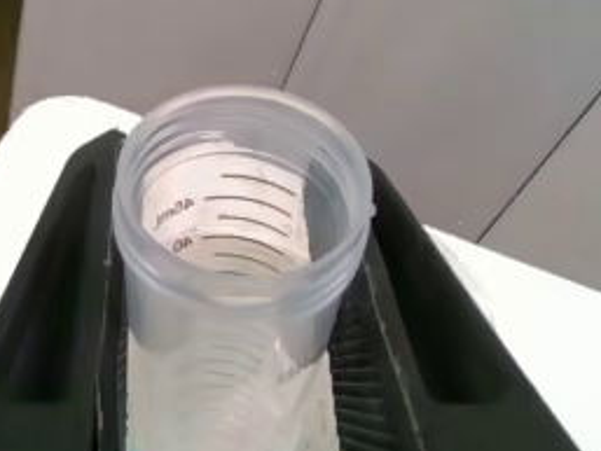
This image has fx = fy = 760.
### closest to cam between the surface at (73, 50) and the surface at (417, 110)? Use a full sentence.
Of the two, the surface at (73, 50) and the surface at (417, 110), the one nearest the camera is the surface at (73, 50).

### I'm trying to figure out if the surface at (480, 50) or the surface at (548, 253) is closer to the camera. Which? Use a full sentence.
Of the surface at (480, 50) and the surface at (548, 253), the camera is closer to the surface at (480, 50).

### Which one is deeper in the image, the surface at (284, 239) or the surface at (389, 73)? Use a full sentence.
Of the surface at (389, 73) and the surface at (284, 239), the camera is farther from the surface at (389, 73).

